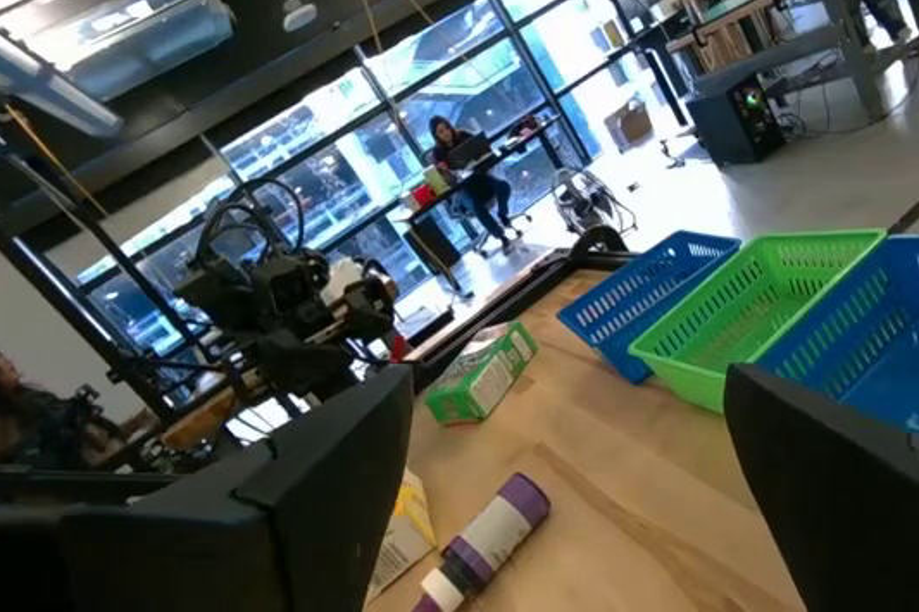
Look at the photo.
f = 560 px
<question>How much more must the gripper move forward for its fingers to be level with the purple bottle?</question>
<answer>Around 0.183 meters</answer>
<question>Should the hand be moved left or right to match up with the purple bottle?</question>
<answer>Left</answer>
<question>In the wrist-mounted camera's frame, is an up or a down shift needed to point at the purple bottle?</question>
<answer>Down</answer>
